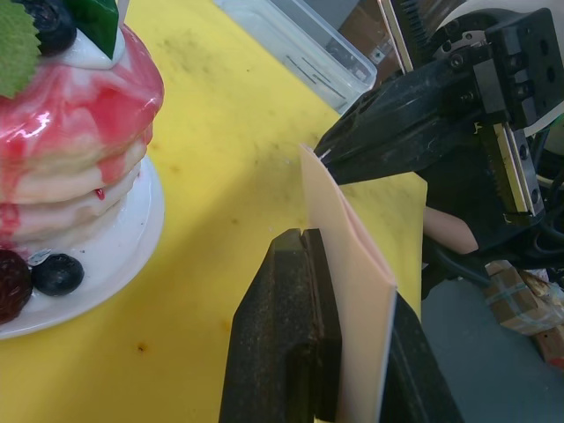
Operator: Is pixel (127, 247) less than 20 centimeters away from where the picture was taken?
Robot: yes
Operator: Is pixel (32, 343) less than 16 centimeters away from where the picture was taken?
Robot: yes
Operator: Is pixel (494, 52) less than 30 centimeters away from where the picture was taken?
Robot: yes
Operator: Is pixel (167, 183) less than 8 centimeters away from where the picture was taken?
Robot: no
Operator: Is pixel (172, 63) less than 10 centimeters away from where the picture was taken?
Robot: no
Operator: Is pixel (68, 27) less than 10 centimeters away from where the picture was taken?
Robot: yes
